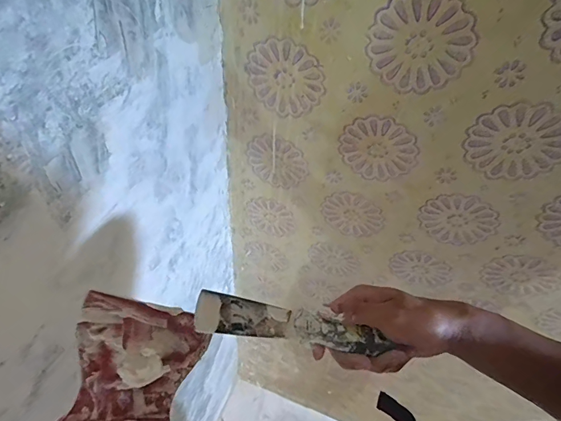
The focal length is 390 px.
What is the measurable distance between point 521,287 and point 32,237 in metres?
0.673

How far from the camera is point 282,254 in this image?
2.761 feet

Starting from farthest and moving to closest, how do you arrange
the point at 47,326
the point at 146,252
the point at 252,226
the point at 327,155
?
the point at 252,226, the point at 327,155, the point at 146,252, the point at 47,326

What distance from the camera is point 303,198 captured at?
2.187 feet

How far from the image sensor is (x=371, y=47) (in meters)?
0.417

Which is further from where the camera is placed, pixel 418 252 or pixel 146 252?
pixel 418 252

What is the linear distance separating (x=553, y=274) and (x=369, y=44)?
44.4 centimetres

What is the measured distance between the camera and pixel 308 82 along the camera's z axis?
484 millimetres

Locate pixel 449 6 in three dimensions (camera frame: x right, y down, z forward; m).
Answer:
(0.157, -0.189, 0.357)

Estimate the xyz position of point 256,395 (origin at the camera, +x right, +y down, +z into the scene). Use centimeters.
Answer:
(-11.7, 91.2, 190.4)

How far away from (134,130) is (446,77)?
1.072 feet

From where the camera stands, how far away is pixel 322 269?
0.822m

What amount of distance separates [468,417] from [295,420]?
0.905m

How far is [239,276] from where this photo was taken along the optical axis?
1.013 meters

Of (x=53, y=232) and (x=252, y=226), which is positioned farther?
(x=252, y=226)

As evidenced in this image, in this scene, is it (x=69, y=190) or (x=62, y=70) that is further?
(x=69, y=190)

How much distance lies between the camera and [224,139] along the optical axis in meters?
0.616

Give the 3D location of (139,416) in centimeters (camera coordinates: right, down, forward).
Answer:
(-11.0, 16.1, 30.1)

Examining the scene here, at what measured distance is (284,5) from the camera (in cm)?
42.2

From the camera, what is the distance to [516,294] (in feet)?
2.095

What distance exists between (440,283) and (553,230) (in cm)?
22.9

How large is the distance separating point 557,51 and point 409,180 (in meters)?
0.230

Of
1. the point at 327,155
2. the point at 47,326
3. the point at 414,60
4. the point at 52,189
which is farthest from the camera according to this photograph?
the point at 327,155
